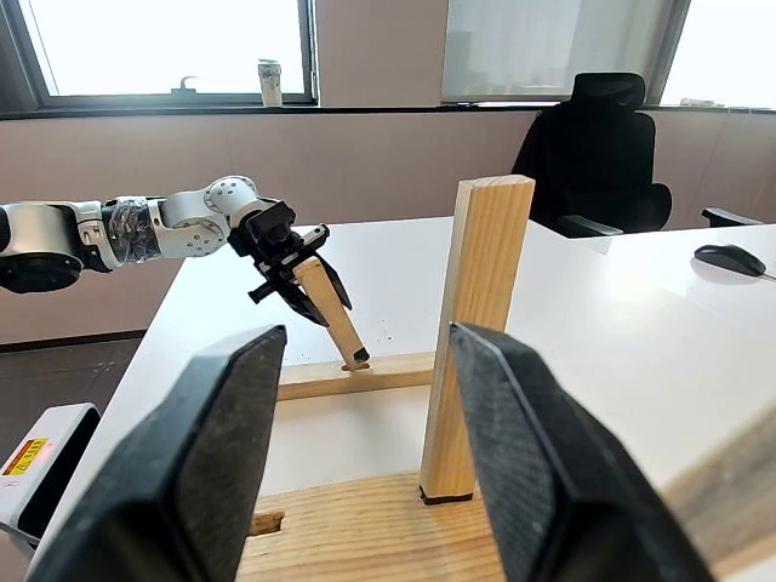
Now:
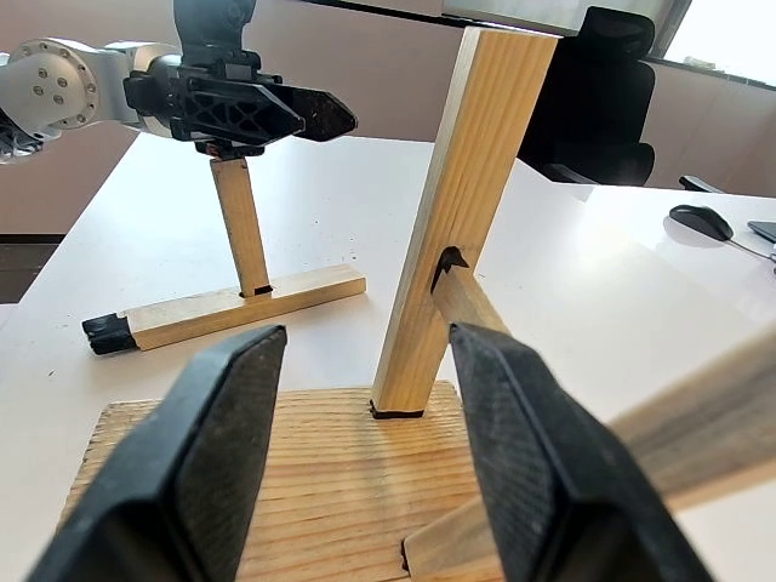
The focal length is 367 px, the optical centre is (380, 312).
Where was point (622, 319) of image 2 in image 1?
[662, 373]
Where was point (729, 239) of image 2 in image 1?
[762, 274]
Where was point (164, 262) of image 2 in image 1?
hidden
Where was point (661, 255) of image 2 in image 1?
[693, 300]
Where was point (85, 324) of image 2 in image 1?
hidden
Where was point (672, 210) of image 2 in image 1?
[696, 251]
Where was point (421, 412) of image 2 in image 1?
[470, 495]
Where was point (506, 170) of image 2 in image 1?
[511, 278]
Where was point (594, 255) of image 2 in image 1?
[622, 308]
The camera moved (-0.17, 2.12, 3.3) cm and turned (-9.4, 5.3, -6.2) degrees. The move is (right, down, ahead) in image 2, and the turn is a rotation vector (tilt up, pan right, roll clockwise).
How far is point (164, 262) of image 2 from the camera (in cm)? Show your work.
Match in image 1: hidden, so can't triangulate
Depth by eye ~ 37.8 cm
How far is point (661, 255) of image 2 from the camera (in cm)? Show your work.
Match in image 1: (693, 300)
Lens distortion: small
Without the rotation = (693, 300) rotated by (9.4, -5.3, 6.2) degrees = (644, 272)
Parallax in x = 644 - 661 = -17 px
Pixels from centre = 644 - 380 = 264 px
Depth = (focal length * move right - pixels from centre * move ahead) / parallax = (367 * (-0.17) - 264 * 3.3) / (-17) = (-62.39 - 871.2) / (-17) = -933.59 / (-17) = 54.9 cm
